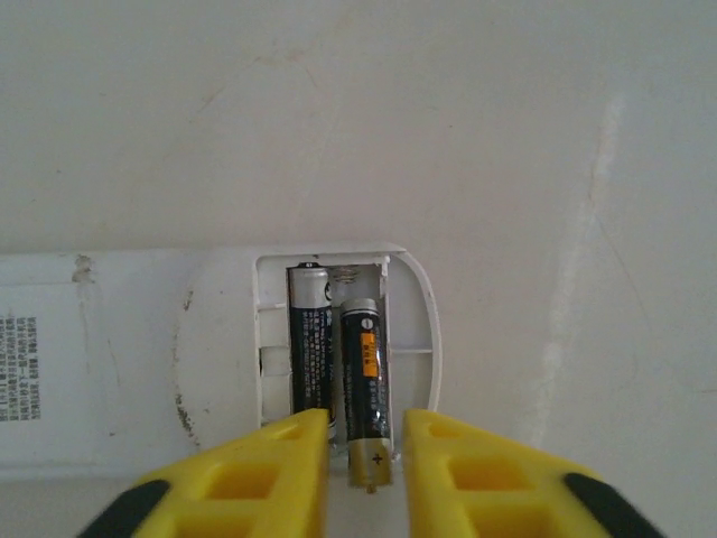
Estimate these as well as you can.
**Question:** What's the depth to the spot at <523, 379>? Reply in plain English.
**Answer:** 11.8 centimetres.

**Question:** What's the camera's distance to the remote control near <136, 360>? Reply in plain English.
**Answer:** The remote control near <136, 360> sits about 9.9 centimetres away.

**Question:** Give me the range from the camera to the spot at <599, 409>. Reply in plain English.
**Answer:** It's about 11.9 centimetres away.

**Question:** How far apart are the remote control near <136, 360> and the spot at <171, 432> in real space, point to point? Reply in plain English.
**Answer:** approx 1.8 centimetres

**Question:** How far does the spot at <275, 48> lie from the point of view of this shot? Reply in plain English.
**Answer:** It's 11.7 centimetres away.

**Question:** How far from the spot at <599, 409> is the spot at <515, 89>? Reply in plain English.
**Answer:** The distance is about 9.0 centimetres.

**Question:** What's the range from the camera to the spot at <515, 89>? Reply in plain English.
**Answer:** The spot at <515, 89> sits about 11.9 centimetres away.

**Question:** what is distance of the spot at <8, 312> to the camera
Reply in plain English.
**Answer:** About 9.9 centimetres.

